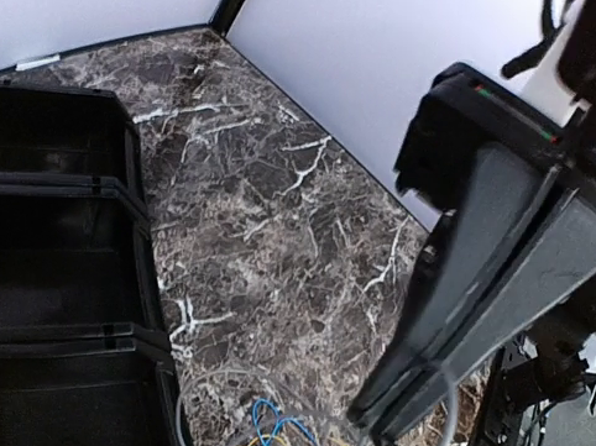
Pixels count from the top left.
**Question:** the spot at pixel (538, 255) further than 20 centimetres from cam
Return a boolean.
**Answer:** false

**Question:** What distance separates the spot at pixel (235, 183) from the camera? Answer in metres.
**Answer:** Estimated at 0.496 metres.

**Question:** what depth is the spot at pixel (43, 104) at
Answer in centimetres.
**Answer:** Maybe 33.9 centimetres.

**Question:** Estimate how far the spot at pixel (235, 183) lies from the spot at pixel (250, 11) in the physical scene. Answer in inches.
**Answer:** Roughly 16.0 inches in a straight line.

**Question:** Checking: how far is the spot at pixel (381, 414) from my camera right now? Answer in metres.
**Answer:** Maybe 0.091 metres.

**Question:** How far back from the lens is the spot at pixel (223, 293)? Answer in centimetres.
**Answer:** It's about 40.0 centimetres away.

